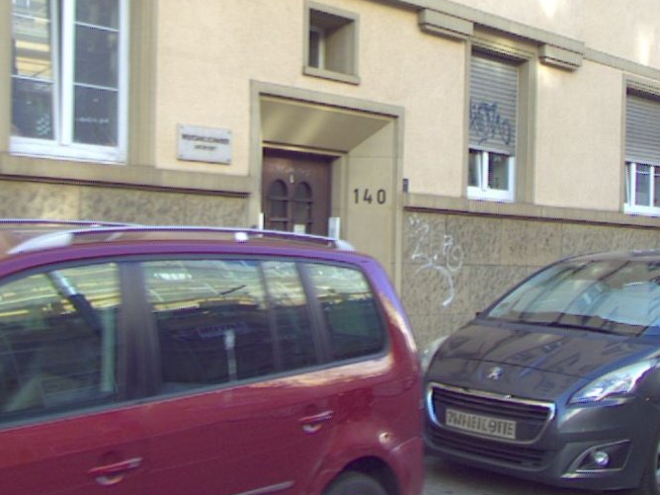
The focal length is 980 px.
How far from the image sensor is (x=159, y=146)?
829 centimetres

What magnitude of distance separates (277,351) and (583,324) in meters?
3.46

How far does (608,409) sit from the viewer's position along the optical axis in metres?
6.15

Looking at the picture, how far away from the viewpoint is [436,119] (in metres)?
10.9

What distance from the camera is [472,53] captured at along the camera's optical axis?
38.6 ft

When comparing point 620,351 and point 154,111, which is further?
point 154,111

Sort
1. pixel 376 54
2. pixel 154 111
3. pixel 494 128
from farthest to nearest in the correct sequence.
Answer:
pixel 494 128 → pixel 376 54 → pixel 154 111

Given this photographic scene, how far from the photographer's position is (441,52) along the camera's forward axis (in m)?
11.0

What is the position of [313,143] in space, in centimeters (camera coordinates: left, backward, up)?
(19, -1014, 103)

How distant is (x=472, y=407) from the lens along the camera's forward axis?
6593 mm

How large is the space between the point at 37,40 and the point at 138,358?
4.98 meters

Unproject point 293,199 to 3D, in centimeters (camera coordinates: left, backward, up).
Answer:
(42, -1113, 53)

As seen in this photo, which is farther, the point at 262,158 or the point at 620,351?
the point at 262,158

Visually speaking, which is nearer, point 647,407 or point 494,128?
point 647,407

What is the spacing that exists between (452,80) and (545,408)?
18.1 feet

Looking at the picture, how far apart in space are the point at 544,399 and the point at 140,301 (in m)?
3.54

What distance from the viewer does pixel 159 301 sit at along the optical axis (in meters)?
3.58

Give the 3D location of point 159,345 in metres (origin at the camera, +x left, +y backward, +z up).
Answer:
(0.62, -3.50, -0.34)

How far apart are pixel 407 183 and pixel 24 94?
4449mm

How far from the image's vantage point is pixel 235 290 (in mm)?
3975

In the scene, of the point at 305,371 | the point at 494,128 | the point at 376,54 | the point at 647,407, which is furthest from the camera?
the point at 494,128

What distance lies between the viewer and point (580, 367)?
6.38 metres

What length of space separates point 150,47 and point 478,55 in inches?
192
